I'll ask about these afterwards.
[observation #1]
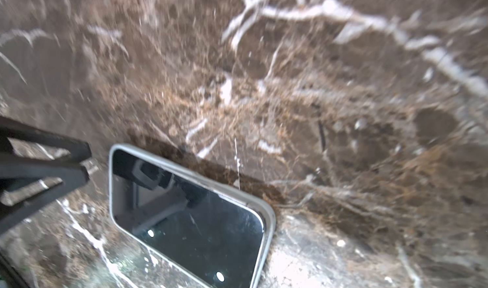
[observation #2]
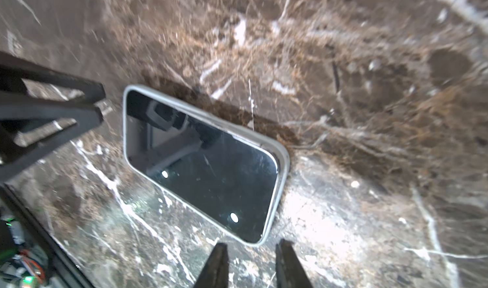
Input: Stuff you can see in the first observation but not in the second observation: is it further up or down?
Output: up
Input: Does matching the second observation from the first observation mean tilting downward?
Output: yes
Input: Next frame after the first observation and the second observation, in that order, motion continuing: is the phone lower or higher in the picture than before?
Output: higher
